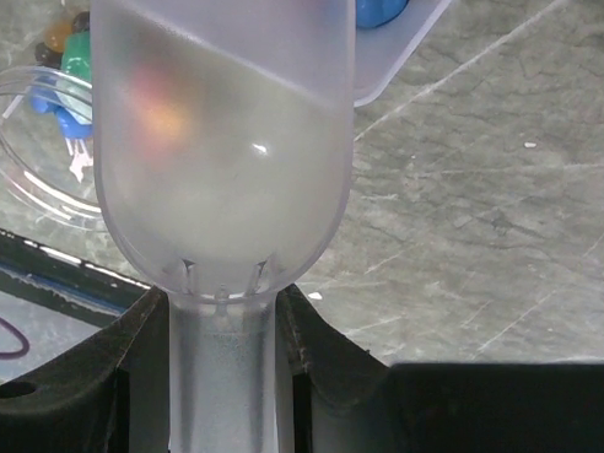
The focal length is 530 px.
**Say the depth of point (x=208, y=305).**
Looks like 11.7 cm.

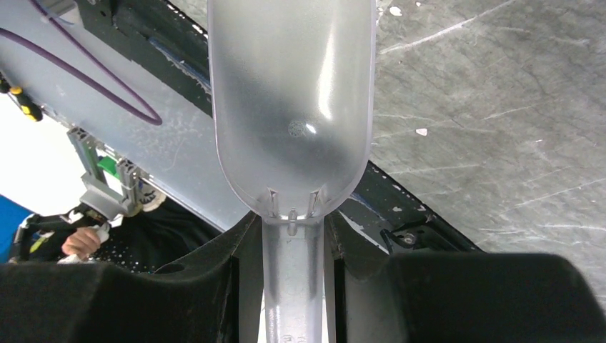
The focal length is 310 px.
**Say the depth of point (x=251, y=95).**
Looks like 11.1 cm.

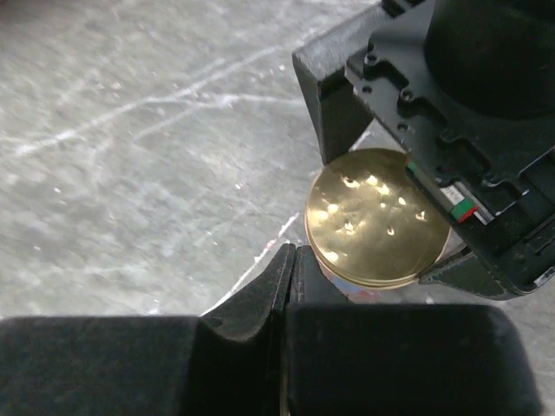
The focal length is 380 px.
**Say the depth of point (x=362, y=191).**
Looks like 21.6 cm.

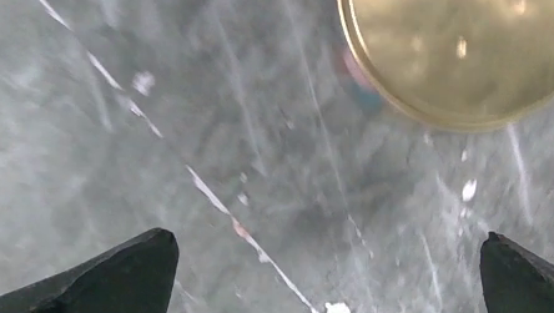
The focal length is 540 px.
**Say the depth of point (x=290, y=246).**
Looks like 22.5 cm.

